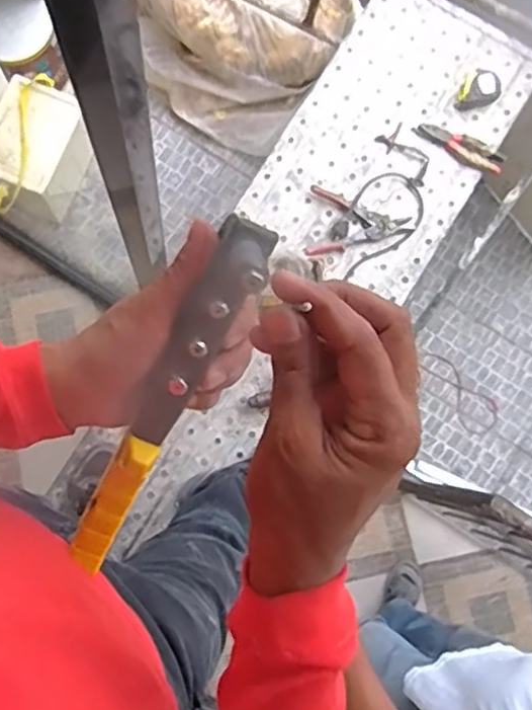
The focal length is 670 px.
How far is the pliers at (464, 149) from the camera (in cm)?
147.6
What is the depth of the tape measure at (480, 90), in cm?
147.9
